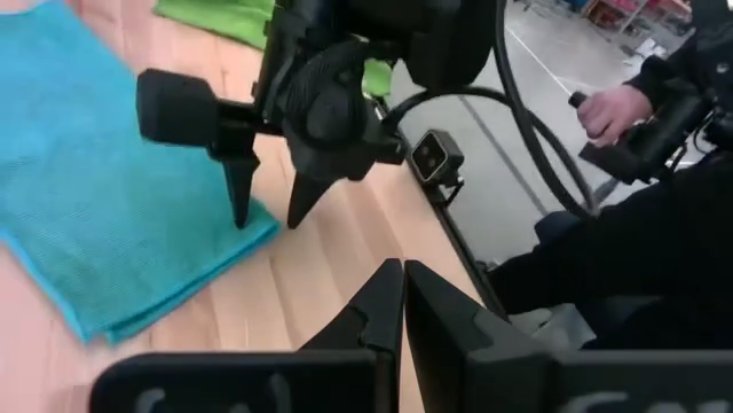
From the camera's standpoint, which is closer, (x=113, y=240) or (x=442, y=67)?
(x=442, y=67)

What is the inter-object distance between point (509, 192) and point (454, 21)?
6.702 ft

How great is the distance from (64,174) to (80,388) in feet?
0.486

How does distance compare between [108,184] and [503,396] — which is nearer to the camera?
[503,396]

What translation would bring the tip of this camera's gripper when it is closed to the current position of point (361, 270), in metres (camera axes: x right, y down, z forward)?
(-0.017, 0.032, 0.207)

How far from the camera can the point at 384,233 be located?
352mm

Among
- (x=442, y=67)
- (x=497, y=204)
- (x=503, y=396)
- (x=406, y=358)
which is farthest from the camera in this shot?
(x=497, y=204)

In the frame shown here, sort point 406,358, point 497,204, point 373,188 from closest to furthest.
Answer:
point 406,358 → point 373,188 → point 497,204

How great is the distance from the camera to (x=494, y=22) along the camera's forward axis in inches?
7.50

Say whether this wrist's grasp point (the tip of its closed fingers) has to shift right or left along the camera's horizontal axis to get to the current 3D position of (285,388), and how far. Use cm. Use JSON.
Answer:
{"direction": "left", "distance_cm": 1.8}

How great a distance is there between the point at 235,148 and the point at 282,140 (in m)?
0.138

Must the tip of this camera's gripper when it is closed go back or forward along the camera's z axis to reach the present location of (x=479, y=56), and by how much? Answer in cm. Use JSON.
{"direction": "forward", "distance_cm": 8.8}

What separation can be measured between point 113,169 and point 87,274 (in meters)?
0.088

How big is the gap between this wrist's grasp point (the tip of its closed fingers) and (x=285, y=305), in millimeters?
181

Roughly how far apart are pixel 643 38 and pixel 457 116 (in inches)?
158.29

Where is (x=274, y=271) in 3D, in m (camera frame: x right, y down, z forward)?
(-0.072, 0.046, 0.282)

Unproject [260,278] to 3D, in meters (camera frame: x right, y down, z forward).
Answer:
(-0.080, 0.050, 0.273)

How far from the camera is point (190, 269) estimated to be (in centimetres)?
25.5

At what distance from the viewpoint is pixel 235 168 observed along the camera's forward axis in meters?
0.243

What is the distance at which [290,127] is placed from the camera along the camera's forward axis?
0.217 metres

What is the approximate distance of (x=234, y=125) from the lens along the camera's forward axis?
0.753ft

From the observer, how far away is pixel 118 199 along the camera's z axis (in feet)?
0.864

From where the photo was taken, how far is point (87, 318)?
0.698 ft

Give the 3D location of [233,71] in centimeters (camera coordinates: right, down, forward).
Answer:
(-14.9, -15.1, 40.3)

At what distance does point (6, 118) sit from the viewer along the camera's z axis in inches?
10.41

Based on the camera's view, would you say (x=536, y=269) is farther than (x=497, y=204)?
No

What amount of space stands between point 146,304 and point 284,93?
15.7cm
